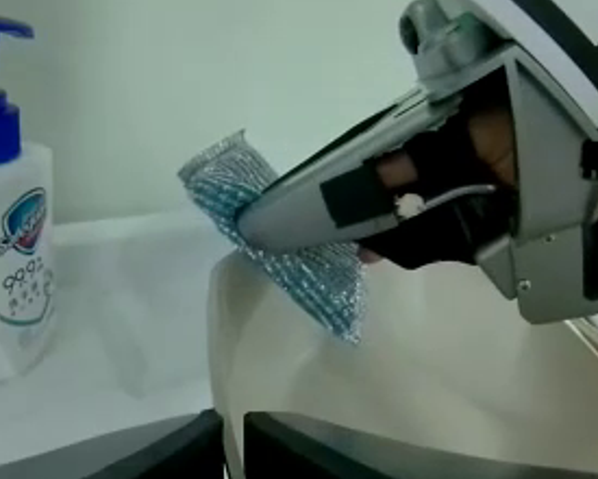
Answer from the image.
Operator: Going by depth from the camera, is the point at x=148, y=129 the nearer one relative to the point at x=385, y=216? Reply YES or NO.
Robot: NO
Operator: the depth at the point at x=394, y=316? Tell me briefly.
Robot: 26.4cm, roughly.
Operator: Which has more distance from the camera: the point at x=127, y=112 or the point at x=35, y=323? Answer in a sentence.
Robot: The point at x=127, y=112 is more distant.
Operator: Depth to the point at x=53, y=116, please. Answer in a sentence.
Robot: That's 24.4cm.
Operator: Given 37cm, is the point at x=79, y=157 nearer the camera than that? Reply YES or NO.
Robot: YES
